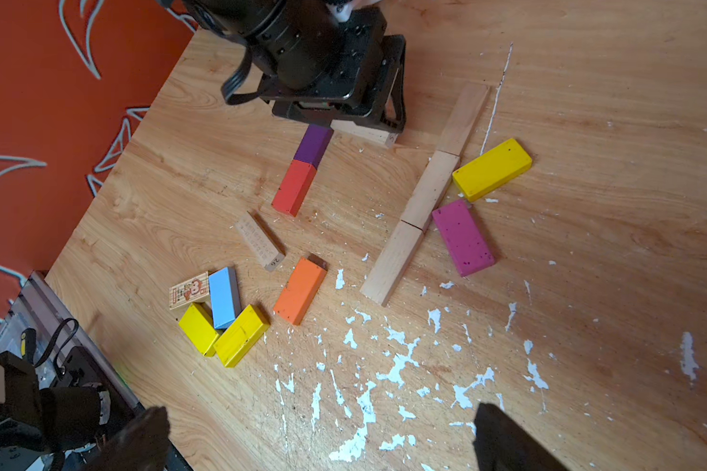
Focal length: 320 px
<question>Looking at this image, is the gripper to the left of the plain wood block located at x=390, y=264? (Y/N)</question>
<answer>Y.</answer>
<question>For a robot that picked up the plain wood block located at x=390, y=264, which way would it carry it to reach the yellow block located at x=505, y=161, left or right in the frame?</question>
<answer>Right.</answer>
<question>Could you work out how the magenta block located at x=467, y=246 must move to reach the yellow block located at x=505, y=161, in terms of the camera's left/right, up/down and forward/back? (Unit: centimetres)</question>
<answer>4.0 cm to the right, 7.2 cm up and 1.1 cm forward.</answer>
